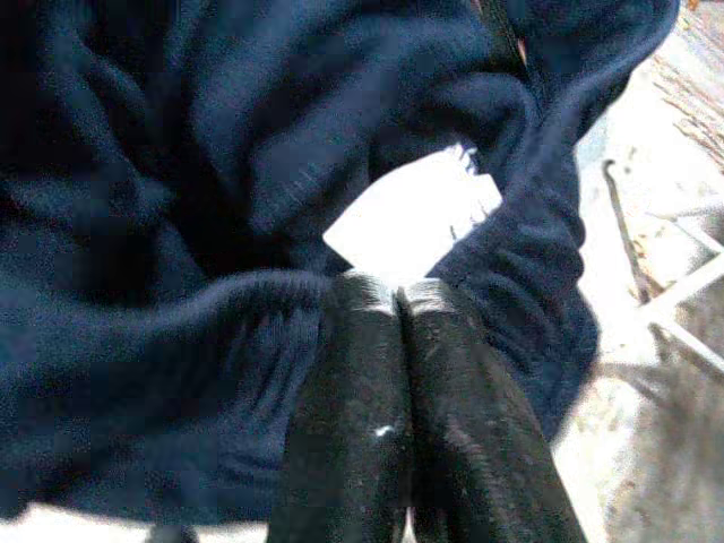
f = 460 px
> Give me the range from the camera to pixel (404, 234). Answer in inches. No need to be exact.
5
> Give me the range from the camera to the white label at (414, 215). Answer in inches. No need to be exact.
5
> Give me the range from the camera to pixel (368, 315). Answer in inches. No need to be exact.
3
